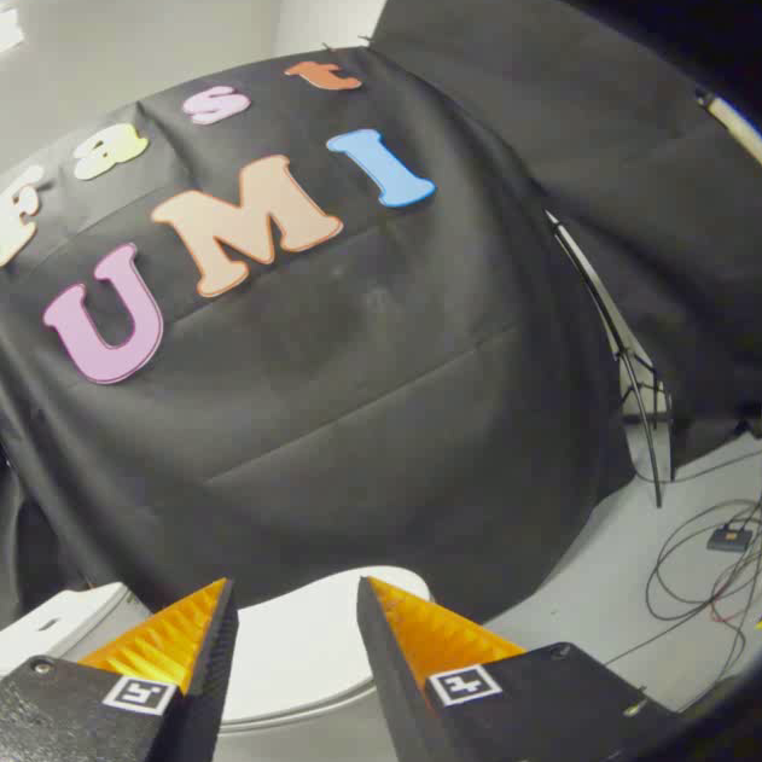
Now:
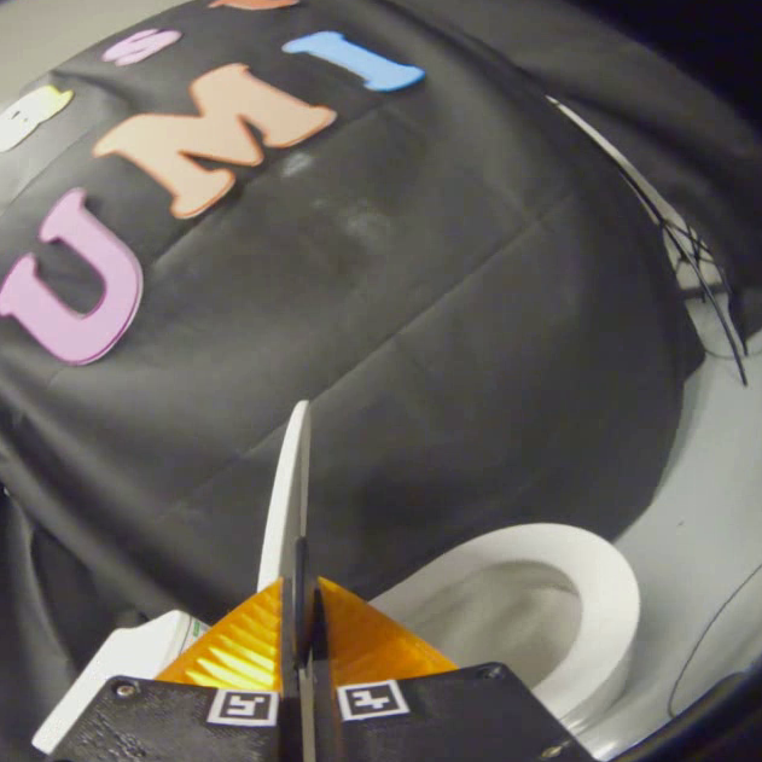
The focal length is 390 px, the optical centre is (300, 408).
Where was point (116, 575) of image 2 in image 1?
[80, 548]
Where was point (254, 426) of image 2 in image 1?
[216, 465]
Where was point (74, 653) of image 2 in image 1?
[25, 599]
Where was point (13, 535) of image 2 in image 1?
[6, 497]
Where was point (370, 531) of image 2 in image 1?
[281, 561]
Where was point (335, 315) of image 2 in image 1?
[294, 395]
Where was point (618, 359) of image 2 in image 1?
[527, 464]
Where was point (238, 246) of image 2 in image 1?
[240, 327]
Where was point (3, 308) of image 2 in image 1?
[48, 320]
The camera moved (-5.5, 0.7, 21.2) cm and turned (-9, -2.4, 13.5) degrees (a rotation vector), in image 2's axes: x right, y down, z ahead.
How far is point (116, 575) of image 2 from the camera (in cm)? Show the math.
Same point in image 1: (80, 548)
Lens distortion: too large to triangulate
Estimated depth ≈ 57.4 cm
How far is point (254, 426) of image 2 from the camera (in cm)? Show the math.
Same point in image 1: (216, 465)
Lens distortion: too large to triangulate
Estimated depth ≈ 63.9 cm
